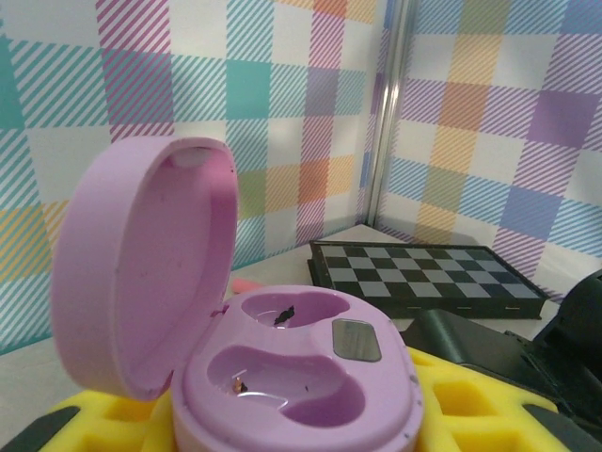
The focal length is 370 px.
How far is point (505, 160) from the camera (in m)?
0.72
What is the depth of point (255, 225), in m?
0.69
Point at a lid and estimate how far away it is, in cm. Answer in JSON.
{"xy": [145, 250], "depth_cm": 6.6}
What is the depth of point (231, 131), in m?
0.59
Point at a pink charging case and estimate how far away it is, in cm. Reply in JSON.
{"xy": [321, 380], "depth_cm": 6.4}
